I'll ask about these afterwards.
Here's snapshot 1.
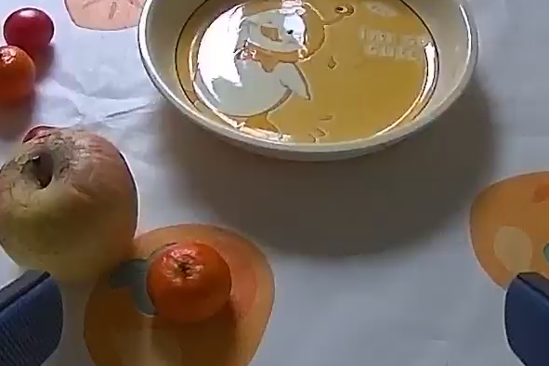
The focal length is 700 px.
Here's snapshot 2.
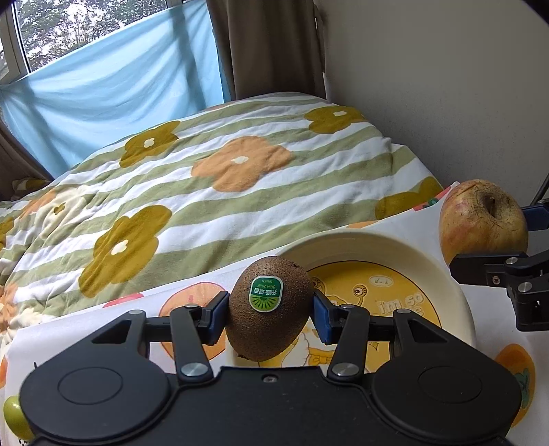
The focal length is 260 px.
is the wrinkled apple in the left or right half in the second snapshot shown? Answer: right
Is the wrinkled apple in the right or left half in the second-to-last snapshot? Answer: left
